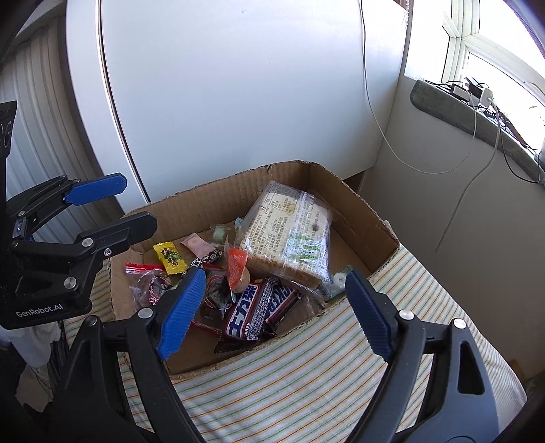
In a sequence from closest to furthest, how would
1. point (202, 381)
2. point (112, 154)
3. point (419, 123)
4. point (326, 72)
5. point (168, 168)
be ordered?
point (202, 381) < point (112, 154) < point (168, 168) < point (326, 72) < point (419, 123)

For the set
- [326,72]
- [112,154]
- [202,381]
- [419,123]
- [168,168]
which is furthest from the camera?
[419,123]

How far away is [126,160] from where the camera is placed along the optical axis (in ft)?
0.68

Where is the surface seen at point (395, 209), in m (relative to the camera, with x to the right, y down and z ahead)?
(0.386, -0.018, 0.586)

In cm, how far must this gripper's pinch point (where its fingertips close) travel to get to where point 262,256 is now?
3.9

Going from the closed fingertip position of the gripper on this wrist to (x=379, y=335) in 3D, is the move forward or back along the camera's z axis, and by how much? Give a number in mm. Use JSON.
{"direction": "back", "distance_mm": 65}

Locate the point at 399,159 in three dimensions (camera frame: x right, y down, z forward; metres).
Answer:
(0.364, -0.159, 0.513)

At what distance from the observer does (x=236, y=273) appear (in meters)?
0.15

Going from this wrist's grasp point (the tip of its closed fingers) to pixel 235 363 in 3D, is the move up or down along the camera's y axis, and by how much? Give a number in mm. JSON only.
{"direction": "down", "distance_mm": 98}

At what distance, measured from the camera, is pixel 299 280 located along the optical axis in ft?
0.56

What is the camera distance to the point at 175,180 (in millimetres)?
278

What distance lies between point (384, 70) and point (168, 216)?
0.53 m

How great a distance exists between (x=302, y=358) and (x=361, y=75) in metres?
0.48

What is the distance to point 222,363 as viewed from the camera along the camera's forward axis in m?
0.10

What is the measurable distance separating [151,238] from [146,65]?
0.20 meters

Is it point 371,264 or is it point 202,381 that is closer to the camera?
point 202,381

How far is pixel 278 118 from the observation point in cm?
31.3

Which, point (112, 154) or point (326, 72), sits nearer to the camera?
point (112, 154)

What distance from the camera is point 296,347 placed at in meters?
0.17

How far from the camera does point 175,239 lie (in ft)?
0.78

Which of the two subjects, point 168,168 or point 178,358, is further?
point 168,168

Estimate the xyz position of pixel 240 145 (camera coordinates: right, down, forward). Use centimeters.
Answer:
(-5.0, -10.7, 30.8)

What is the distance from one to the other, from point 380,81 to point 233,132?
37.5 centimetres

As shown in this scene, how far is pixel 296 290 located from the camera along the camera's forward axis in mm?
181

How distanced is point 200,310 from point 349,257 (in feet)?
0.56

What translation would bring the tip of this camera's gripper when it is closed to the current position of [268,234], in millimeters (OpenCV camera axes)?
(-6, -19, 51)

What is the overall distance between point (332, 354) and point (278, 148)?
0.32 meters
